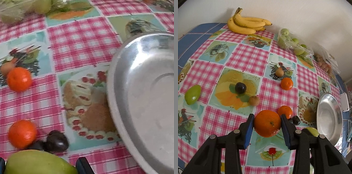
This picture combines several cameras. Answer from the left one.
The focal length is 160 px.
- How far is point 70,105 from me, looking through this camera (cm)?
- Estimated at 21.2 centimetres.
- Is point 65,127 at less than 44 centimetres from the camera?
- yes
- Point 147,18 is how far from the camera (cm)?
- About 31.8 centimetres.
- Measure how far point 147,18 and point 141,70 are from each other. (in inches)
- ~6.3 inches
